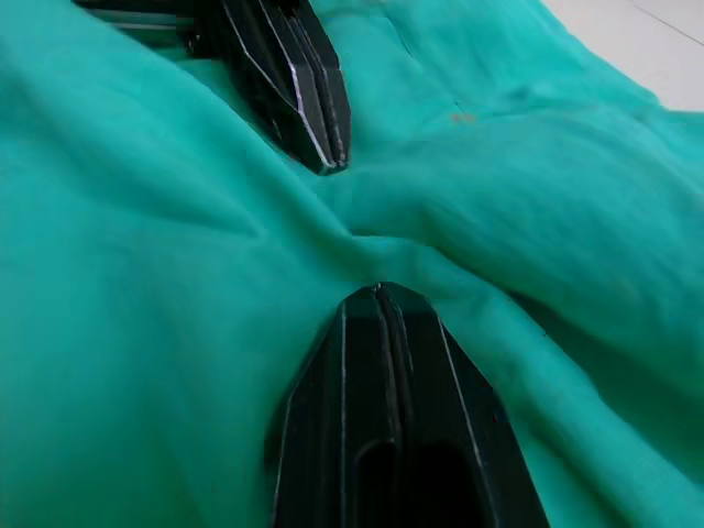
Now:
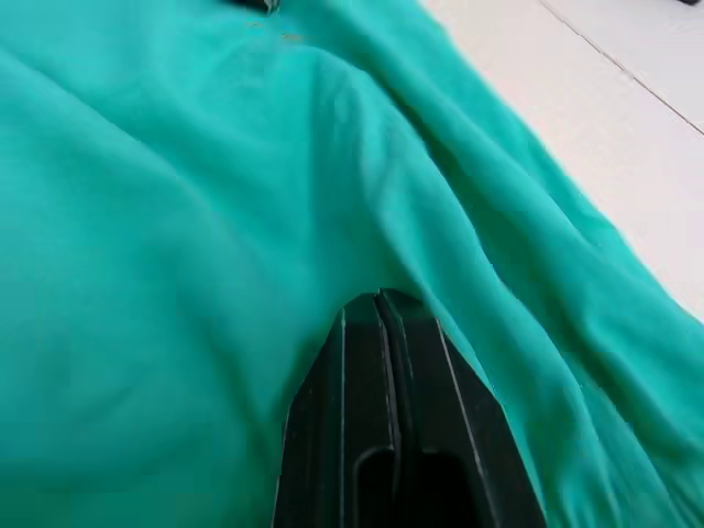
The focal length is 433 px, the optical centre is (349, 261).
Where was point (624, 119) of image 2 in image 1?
out of view
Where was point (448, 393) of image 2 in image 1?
on the gripper
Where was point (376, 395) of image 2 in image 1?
on the gripper
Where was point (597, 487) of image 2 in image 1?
out of view
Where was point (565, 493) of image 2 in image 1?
out of view
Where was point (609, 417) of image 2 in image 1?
out of view
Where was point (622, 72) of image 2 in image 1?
out of view
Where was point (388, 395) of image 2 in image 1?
on the gripper
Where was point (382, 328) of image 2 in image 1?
on the gripper
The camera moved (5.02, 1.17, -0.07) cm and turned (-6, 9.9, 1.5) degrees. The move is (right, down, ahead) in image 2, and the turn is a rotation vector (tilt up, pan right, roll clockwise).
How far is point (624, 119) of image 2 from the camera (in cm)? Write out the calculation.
In image 1: out of view, so can't triangulate
Estimated depth ≈ 21.1 cm
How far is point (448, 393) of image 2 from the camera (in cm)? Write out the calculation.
In image 1: it moves with the camera, so can't triangulate
Estimated depth ≈ 6.3 cm
